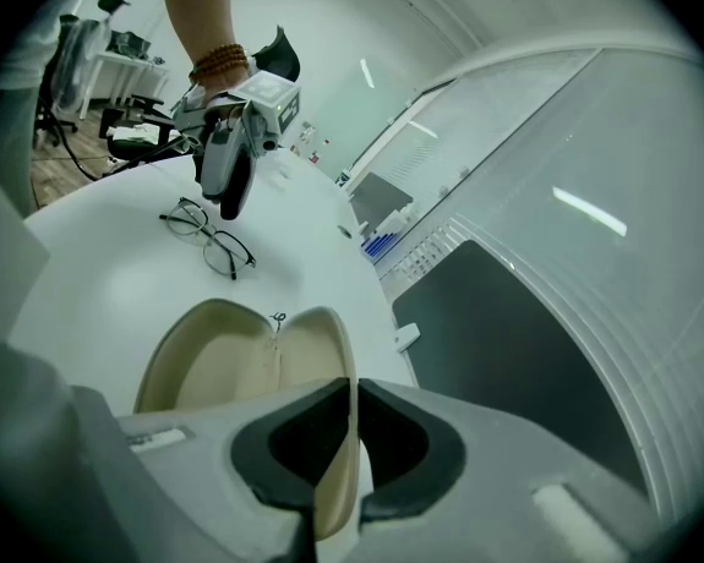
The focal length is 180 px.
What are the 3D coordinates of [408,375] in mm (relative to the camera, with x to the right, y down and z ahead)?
(102, 171, 308)

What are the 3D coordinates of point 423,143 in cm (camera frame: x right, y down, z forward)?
(37.3, -73.0, 81.0)

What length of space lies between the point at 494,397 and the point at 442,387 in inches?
3.16

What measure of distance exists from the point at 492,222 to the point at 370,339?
387 mm

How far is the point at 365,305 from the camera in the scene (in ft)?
1.34

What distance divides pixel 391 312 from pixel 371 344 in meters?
0.16

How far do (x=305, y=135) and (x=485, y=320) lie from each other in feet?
4.83

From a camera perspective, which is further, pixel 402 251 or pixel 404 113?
pixel 404 113

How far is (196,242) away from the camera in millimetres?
214

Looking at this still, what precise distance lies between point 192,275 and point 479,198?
616 millimetres

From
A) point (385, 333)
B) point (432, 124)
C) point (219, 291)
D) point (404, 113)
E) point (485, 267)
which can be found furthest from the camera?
point (404, 113)

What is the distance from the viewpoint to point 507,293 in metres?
0.23

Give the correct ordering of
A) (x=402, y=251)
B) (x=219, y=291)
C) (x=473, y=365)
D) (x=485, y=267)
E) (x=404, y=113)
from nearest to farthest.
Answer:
(x=219, y=291) → (x=473, y=365) → (x=485, y=267) → (x=402, y=251) → (x=404, y=113)

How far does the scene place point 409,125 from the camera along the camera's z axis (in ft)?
3.79

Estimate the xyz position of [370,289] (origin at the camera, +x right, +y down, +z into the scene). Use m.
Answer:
(0.048, 0.021, 0.484)

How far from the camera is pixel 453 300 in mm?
308

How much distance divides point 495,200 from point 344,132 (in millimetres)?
2284

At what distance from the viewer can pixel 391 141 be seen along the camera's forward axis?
4.224 feet

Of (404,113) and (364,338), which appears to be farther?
(404,113)

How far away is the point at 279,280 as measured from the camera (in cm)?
28.5

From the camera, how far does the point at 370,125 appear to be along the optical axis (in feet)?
6.09

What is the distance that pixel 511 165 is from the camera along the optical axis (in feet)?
1.15
